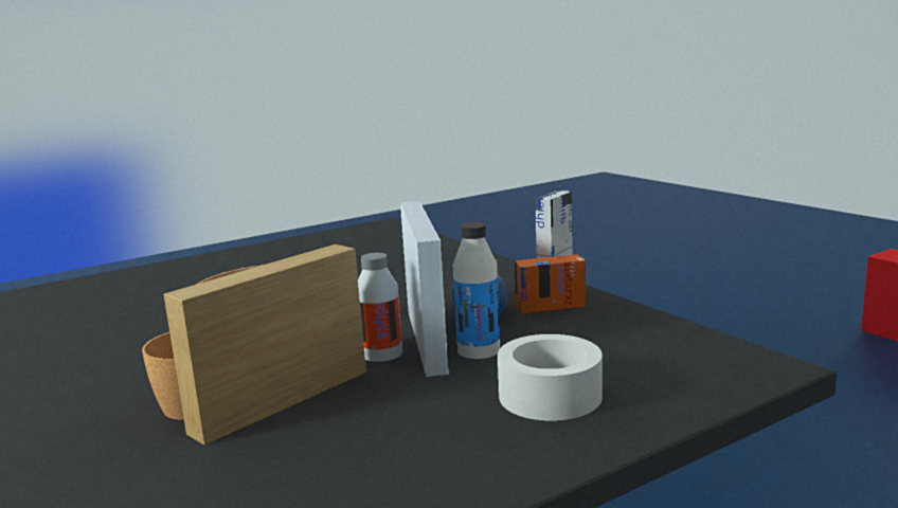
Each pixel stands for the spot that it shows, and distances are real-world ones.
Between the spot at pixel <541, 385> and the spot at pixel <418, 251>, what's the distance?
About 19.7 cm.
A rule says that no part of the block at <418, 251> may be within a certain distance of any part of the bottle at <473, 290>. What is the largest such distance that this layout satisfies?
About 2.0 cm.
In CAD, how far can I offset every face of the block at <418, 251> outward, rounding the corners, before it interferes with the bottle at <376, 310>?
About 1.9 cm.
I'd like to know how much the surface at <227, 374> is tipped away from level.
About 90°.
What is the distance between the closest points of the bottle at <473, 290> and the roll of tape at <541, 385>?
About 7.0 cm.
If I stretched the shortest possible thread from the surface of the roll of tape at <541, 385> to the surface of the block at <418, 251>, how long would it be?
About 7.3 cm.
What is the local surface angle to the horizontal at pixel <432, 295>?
About 90°.
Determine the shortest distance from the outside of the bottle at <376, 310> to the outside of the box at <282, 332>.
About 2.4 cm.
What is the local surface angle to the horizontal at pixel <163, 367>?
About 88°.
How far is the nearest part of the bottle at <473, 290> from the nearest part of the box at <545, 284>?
About 10.6 cm.
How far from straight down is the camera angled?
About 74°.
